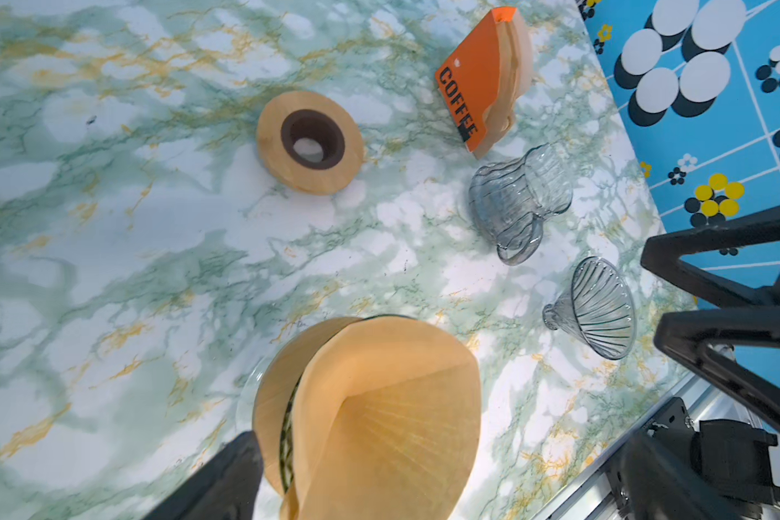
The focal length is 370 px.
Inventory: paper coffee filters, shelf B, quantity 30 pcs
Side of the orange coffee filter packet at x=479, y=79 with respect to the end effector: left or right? Right.
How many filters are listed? The inventory lists 30 pcs of paper coffee filters.
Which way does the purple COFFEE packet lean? The packet marked COFFEE is orange, not purple.
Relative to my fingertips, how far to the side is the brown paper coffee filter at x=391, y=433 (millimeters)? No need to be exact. 26 mm left, roughly.
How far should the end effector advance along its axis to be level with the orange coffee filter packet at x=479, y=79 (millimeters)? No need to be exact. 415 mm in the pointing direction.
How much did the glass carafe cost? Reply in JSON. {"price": null, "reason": "cannot tell from the photo"}
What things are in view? Tape roll, labelled packet, glass carafe, ribbed glass cone, tan paper cone, black gripper
